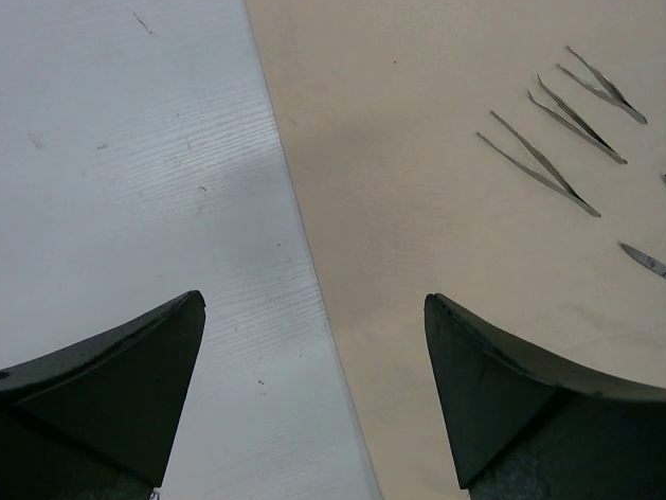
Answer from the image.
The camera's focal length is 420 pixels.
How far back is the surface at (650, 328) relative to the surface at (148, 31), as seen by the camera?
4.9 inches
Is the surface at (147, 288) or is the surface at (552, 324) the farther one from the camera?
The surface at (552, 324)
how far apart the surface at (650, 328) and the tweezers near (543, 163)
8.1 inches
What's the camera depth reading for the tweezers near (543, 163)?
13.7 inches
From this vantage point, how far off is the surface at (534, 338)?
14.9 inches
